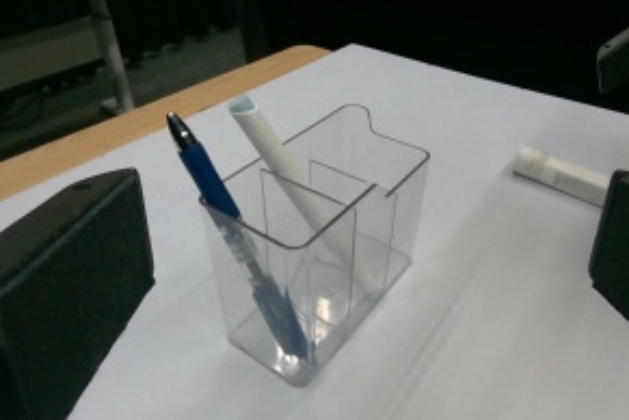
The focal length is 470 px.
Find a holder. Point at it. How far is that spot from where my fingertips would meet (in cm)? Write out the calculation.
Where the fingertips would meet: pixel (378, 216), depth ≈ 11.2 cm
Holder: pixel (336, 265), depth ≈ 22.2 cm
Ahead = object depth - fingertip depth = 22.2 - 11.2 = 11.0 cm
Right of the fingertips ≈ -1.0 cm
Down from the fingertips ≈ 2.5 cm
Straight-line distance = √(ahead² + right² + down²) = √(11.0² + (-1.0)² + 2.5²) = 11.3 cm
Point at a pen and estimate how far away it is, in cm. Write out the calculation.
Location: (275, 306)
Opposite edges: (176, 115), (301, 357)
Span in the image = √((301 - 176)² + (357 - 115)²) = 272 px
Real span ≈ 13.2 cm
Distance from the camera = focal length · real span / span in the image = 470 · 13.2 / 272 = 22.8 cm
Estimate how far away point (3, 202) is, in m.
0.375
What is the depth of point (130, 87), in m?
2.210
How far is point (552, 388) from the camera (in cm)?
25.5
